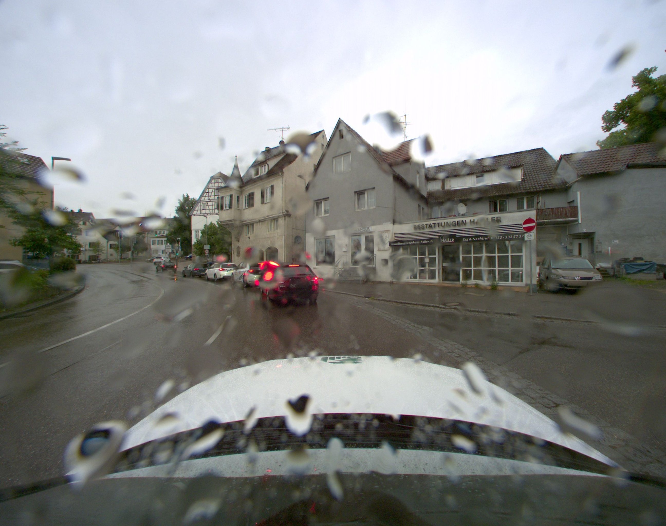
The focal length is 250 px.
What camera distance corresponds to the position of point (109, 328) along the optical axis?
6228 millimetres

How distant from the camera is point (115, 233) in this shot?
7228 centimetres

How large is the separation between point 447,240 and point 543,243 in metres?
12.6

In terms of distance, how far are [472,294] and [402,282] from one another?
490 centimetres

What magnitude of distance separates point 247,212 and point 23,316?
60.8 ft

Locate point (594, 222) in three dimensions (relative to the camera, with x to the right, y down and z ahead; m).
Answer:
(18.19, -2.73, 17.61)

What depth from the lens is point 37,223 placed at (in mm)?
12234

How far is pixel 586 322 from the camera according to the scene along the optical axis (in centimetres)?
638

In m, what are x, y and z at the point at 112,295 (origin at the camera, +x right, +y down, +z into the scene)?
(-11.34, 1.67, 12.56)

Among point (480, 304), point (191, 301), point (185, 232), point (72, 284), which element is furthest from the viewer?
point (185, 232)

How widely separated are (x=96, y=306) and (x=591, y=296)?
19927 mm

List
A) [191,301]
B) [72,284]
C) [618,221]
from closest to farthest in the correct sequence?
[191,301] → [72,284] → [618,221]

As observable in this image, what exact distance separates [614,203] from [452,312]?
757 inches

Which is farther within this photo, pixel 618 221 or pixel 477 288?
pixel 618 221

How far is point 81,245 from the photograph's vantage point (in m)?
14.5

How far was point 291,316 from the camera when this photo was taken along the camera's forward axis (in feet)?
26.5

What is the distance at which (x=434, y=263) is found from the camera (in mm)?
14737

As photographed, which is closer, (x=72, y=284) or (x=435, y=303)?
(x=435, y=303)

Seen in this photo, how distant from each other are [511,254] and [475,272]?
2037 millimetres

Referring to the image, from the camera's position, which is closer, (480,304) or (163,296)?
(480,304)

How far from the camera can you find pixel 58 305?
33.2 feet

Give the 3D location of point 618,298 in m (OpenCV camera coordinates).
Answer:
(10.91, 1.42, 9.68)

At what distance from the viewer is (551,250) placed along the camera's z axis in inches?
774
